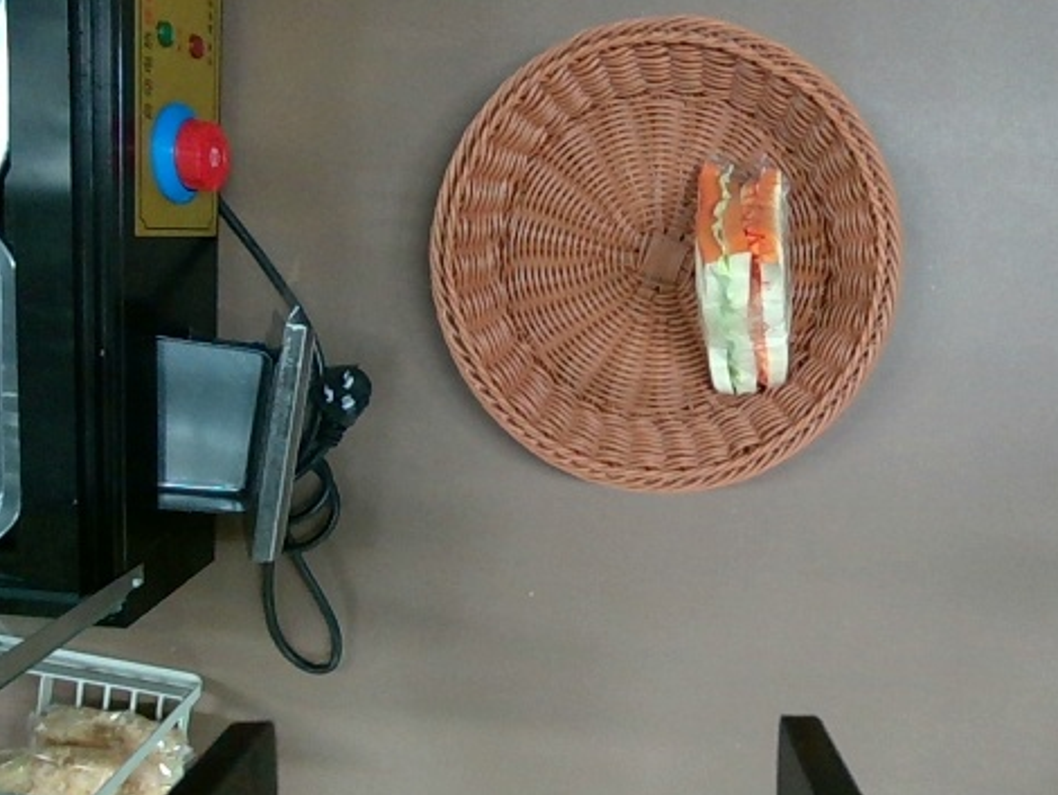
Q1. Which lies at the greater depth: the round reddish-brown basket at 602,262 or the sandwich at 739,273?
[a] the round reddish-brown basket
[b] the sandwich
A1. a

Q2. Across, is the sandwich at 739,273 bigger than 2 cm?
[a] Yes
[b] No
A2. a

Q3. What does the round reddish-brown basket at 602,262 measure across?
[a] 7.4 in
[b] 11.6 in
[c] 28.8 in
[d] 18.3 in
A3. b

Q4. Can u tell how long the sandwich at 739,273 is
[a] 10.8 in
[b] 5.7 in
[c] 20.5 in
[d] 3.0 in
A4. b

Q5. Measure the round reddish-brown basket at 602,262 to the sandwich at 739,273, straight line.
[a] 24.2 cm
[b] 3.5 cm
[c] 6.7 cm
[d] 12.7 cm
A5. d

